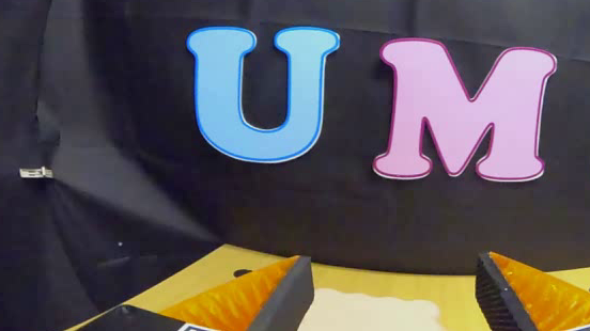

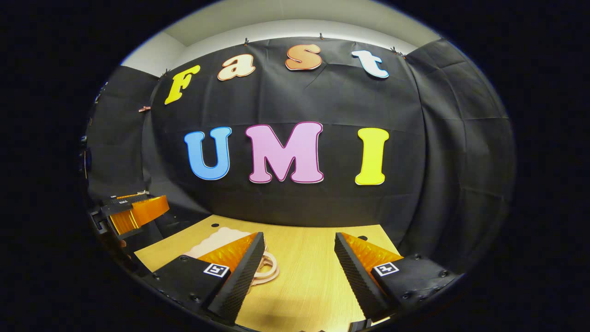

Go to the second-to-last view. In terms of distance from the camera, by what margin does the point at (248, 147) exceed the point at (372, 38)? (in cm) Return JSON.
{"answer_cm": 12}
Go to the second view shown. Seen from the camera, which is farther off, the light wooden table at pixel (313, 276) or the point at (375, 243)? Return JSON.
{"answer": "point at (375, 243)"}
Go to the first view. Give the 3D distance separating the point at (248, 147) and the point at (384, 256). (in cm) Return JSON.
{"answer_cm": 41}
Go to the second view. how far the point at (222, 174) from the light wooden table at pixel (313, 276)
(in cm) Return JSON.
{"answer_cm": 69}
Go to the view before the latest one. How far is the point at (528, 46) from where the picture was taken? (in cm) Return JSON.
{"answer_cm": 51}
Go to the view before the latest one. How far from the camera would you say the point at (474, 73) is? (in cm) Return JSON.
{"answer_cm": 55}
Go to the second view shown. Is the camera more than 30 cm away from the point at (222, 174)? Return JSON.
{"answer": true}
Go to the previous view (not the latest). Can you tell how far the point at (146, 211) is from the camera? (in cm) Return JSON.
{"answer_cm": 90}
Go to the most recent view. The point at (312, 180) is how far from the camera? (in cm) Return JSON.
{"answer_cm": 68}
